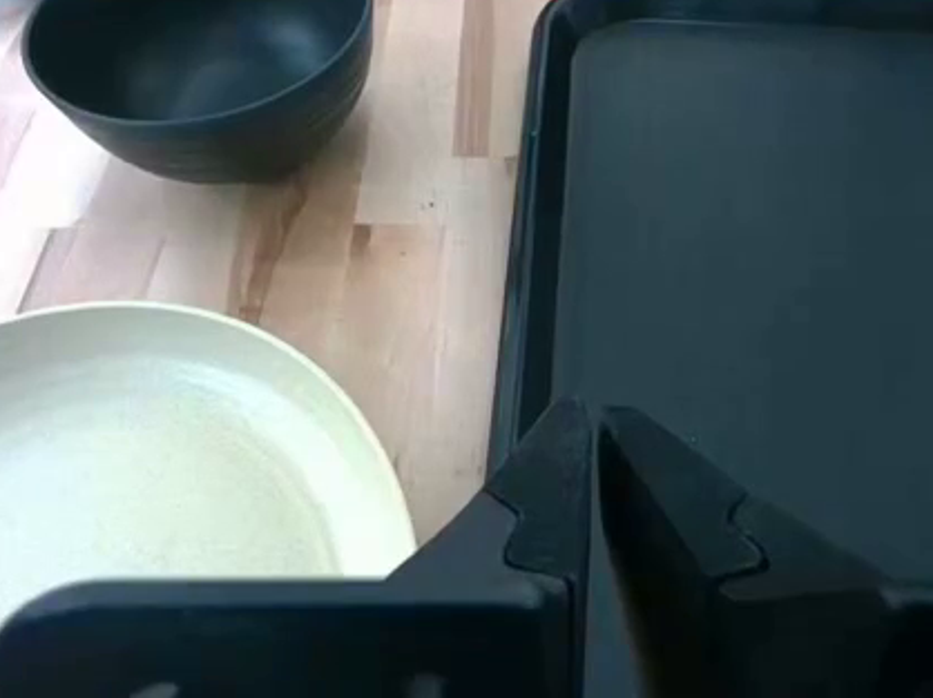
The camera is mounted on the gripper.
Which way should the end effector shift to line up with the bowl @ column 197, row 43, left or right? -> left
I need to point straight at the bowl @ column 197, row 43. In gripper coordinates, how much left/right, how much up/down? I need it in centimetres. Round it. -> It's 19 cm left and 6 cm up.
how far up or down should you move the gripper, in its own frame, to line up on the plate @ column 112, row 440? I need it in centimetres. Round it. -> You'd move 9 cm down.
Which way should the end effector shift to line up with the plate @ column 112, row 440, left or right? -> left
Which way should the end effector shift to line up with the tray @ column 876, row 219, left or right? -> right
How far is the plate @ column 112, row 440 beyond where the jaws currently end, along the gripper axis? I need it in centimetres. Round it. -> It's 15 cm.
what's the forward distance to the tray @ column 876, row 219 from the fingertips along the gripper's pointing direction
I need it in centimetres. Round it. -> That'd be 25 cm.
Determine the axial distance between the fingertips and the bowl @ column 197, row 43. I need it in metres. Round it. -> 0.32 m from the fingertips.
